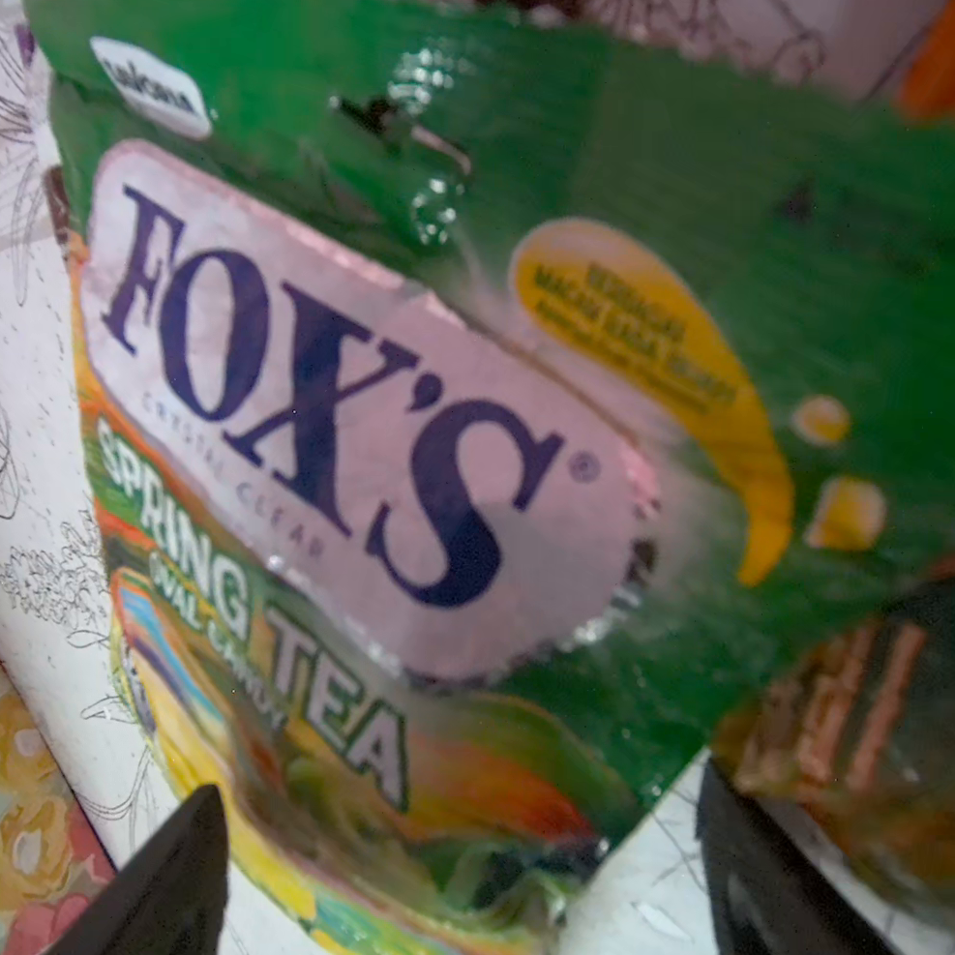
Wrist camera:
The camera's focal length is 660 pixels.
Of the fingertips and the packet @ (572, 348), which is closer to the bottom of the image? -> The fingertips
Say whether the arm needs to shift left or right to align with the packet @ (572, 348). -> Right
